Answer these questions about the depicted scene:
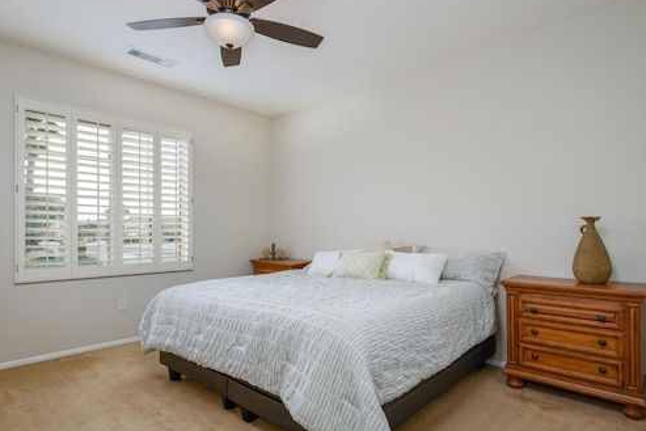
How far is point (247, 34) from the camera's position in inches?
97.1

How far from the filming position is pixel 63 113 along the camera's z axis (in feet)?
11.9

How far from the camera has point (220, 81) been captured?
429 centimetres

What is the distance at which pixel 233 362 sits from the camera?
91.1 inches

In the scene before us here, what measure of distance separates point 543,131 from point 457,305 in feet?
5.40

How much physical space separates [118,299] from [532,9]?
4559 mm

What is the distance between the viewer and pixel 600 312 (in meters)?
2.55

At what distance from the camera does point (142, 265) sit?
13.6ft

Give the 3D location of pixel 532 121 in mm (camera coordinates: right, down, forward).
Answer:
(1747, -786, 3309)

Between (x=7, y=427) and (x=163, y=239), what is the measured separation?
7.52ft

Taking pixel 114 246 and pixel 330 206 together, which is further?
pixel 330 206

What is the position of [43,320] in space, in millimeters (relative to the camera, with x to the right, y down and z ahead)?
(-2571, 966, 3474)

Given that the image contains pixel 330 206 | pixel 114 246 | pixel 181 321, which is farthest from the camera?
pixel 330 206

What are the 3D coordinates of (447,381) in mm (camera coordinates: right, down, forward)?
(833, 1121, 2615)

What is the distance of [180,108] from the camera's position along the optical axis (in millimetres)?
4560

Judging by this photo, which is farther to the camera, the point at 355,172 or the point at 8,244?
the point at 355,172

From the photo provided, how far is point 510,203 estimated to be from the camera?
3.40m

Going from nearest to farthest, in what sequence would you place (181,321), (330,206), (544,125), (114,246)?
(181,321), (544,125), (114,246), (330,206)

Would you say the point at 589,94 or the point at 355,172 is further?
the point at 355,172

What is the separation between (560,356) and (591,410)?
13.6 inches

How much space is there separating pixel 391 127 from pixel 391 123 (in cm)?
4

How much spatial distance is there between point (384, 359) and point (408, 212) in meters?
2.35

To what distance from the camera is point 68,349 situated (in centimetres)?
361
